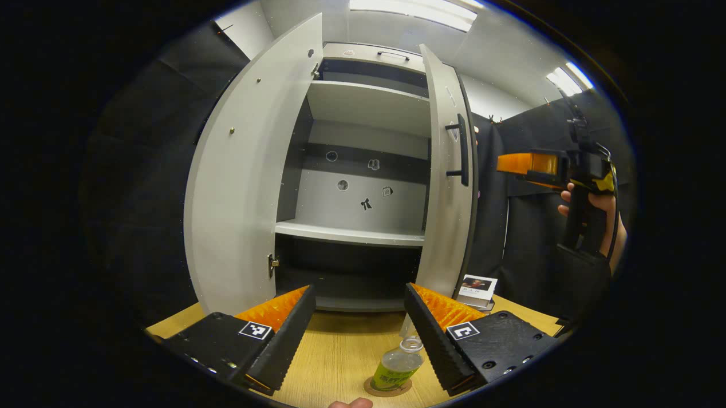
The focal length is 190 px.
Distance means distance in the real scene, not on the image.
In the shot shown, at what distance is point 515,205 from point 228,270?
4.454 feet

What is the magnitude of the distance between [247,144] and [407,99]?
1.466 feet

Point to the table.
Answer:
(339, 348)

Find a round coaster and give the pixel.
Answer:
(370, 389)

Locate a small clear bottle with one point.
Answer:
(398, 364)

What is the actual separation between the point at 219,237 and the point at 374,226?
1.822ft

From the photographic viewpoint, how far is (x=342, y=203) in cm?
65.2

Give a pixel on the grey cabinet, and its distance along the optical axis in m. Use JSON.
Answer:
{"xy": [362, 186], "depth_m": 0.657}

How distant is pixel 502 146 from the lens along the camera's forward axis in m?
0.982

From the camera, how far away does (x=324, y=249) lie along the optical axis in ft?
2.040

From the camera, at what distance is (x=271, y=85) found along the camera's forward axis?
0.658 ft

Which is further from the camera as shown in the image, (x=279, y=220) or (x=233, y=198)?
(x=279, y=220)

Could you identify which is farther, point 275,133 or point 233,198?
point 275,133

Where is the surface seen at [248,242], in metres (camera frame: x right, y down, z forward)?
(-0.174, 0.066, 0.238)

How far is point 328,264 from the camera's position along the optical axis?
0.628m

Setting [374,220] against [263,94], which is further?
[374,220]

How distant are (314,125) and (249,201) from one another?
50.5 cm

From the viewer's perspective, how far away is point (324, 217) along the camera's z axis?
64.6 cm

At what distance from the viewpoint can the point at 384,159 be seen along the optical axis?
2.156ft

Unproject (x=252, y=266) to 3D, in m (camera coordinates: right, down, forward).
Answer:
(-0.181, 0.115, 0.248)

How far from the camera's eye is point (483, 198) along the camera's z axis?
0.957 m

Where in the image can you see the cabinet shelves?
(351,232)
